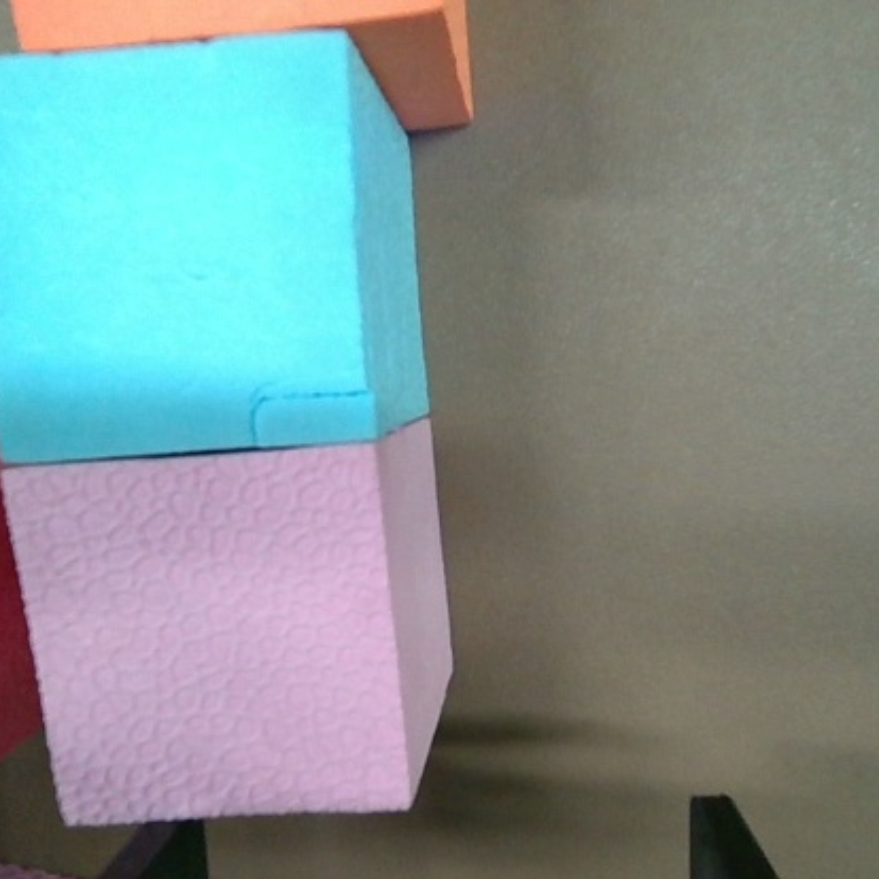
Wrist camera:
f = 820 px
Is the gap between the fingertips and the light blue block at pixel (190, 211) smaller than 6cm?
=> no
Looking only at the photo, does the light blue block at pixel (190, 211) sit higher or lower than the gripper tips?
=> higher
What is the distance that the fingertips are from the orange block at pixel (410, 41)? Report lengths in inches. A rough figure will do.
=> 5in
